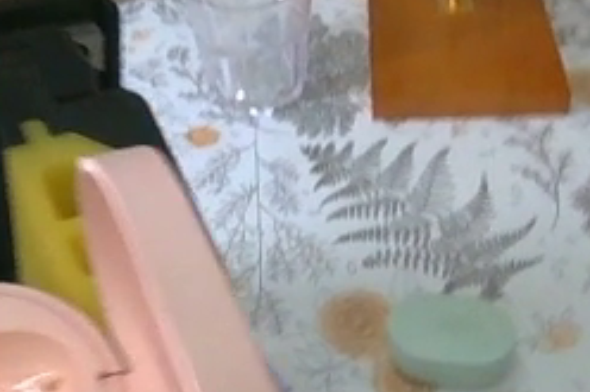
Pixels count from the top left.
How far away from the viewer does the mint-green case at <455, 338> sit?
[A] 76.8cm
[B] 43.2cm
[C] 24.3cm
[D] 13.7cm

B

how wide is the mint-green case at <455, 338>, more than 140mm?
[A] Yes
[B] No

B

